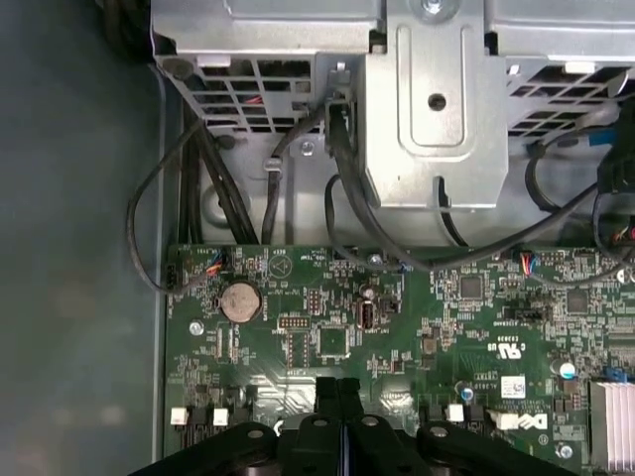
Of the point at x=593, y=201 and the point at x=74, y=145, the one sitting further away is the point at x=593, y=201.
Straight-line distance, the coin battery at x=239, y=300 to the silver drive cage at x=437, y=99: 132 mm.
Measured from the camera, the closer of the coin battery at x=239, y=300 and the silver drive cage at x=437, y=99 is the silver drive cage.
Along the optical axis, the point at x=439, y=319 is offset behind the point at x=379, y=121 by 78 mm.
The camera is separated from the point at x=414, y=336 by 209 mm.
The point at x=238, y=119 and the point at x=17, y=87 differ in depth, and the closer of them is the point at x=17, y=87.
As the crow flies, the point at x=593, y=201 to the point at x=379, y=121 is 151 mm.
